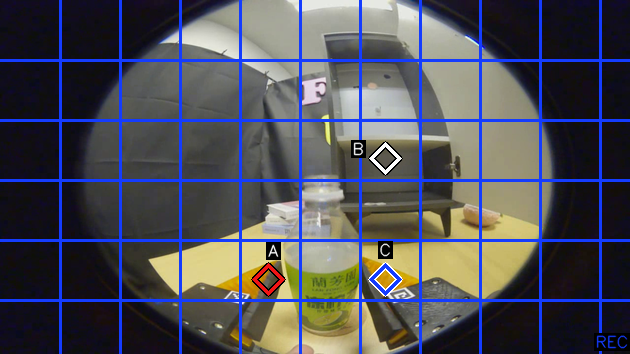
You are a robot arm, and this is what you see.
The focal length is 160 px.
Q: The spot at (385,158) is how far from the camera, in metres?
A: 0.43 m
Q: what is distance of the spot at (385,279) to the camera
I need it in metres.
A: 0.09 m
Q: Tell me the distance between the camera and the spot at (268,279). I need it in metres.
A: 0.10 m
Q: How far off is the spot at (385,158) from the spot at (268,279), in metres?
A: 0.44 m
